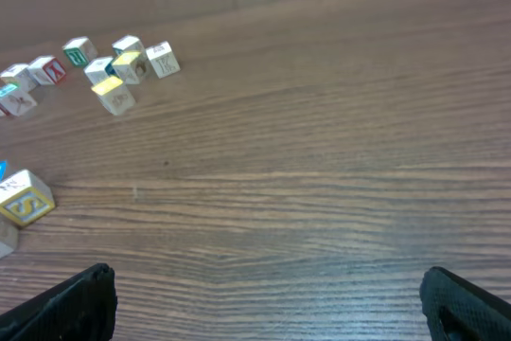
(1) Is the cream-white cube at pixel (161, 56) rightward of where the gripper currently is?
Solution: no
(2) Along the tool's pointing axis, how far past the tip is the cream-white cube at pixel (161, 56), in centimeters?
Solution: 33.1
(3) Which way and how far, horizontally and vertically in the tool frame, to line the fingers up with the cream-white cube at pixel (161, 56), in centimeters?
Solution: 14.4 to the left, then 4.1 up
